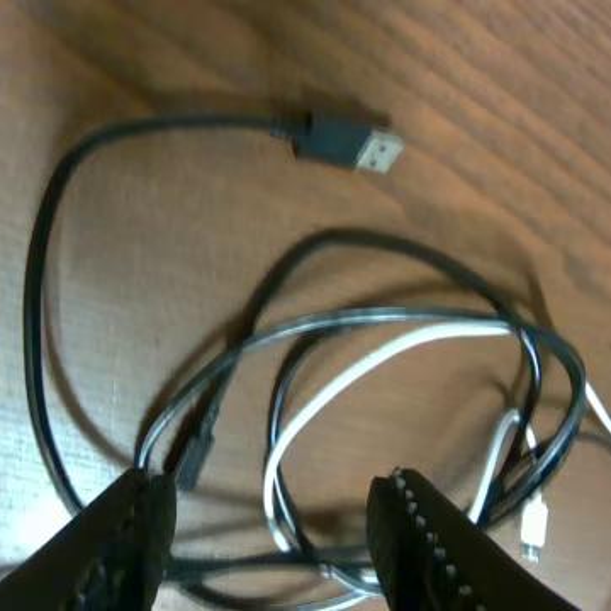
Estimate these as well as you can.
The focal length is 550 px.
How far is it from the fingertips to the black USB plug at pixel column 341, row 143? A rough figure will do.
That's about 12 cm.
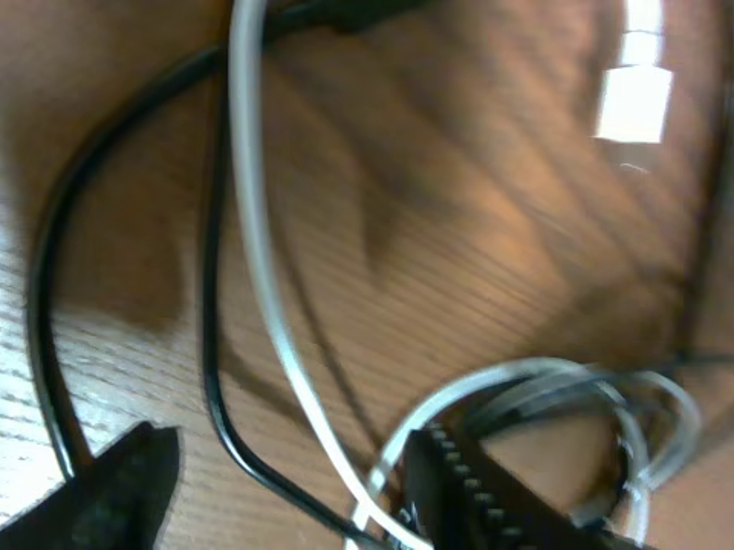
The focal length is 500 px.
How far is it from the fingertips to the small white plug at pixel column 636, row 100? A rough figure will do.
That's about 14 cm.
